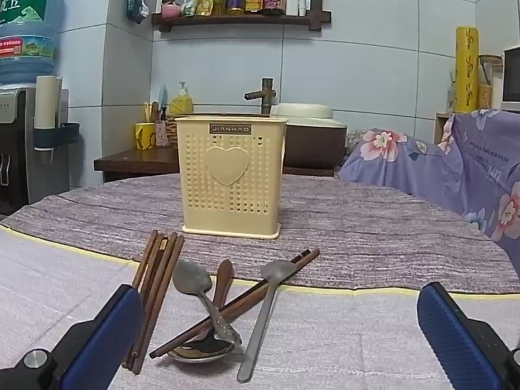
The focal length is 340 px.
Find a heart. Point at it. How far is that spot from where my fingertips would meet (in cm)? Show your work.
Where the fingertips would meet: pixel (282, 283), depth ≈ 12.9 cm
Heart: pixel (227, 164), depth ≈ 42.3 cm
Forward = object depth - fingertip depth = 42.3 - 12.9 = 29.4 cm
Right of the fingertips ≈ -6.6 cm
Down from the fingertips ≈ -6.7 cm
Total distance = √(forward² + right² + down²) = √(29.4² + (-6.6)² + (-6.7)²) = 30.9 cm
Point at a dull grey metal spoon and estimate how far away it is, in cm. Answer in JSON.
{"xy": [279, 270], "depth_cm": 33.2}
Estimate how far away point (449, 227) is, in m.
0.489
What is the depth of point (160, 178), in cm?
76.5
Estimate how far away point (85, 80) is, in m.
1.034
